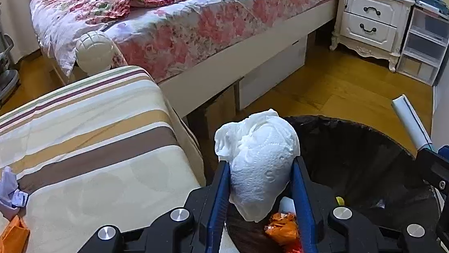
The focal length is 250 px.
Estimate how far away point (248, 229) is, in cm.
25.8
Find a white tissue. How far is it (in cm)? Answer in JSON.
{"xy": [258, 159], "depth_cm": 11.2}
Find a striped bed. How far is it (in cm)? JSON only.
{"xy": [75, 138], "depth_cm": 21.1}
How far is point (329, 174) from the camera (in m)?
0.375
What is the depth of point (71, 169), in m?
0.180
